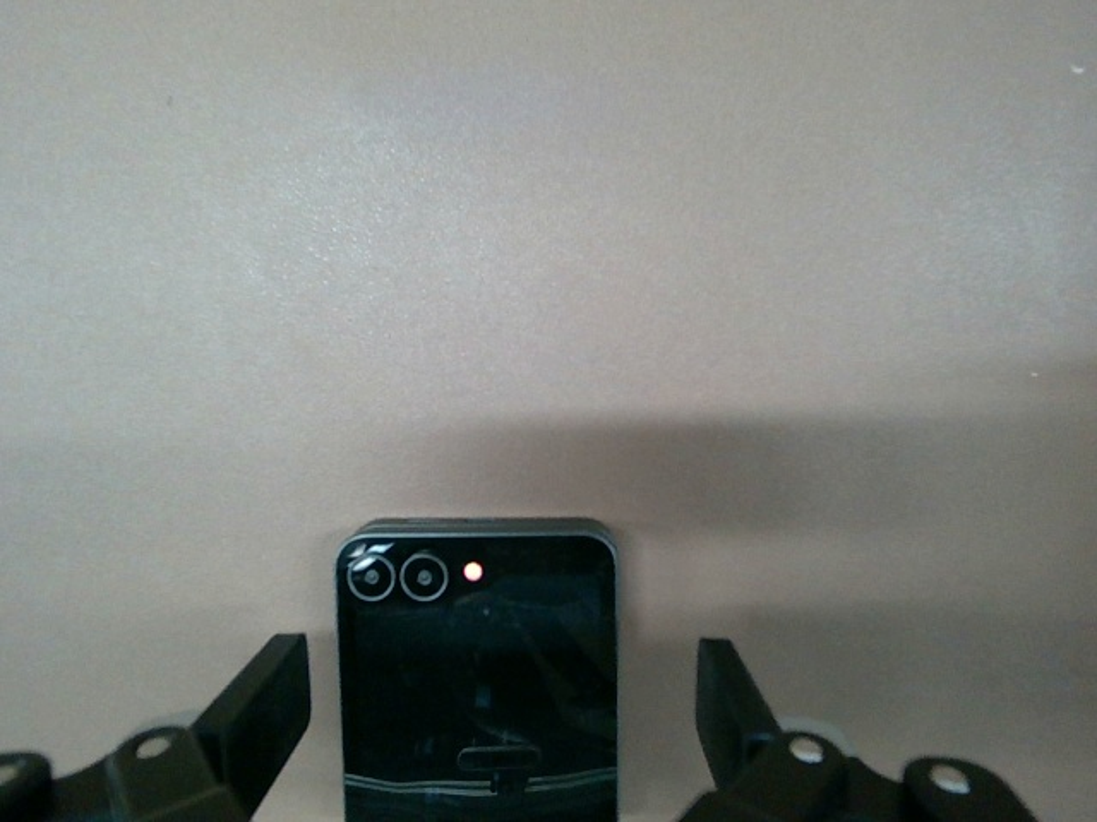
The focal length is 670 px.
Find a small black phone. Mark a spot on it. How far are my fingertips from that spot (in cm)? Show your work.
Where the fingertips would meet: at (509, 654), depth ≈ 16.4 cm
Small black phone: at (479, 660), depth ≈ 16.4 cm
Ahead = object depth − fingertip depth = 16.4 − 16.4 = 0.0 cm
Right of the fingertips ≈ -0.8 cm
Down from the fingertips ≈ 0.2 cm
Straight-line distance = √(ahead² + right² + down²) = √(0.0² + (-0.8)² + 0.2²) = 0.8 cm
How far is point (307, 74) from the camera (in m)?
0.169
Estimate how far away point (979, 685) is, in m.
0.180
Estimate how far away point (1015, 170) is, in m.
0.169
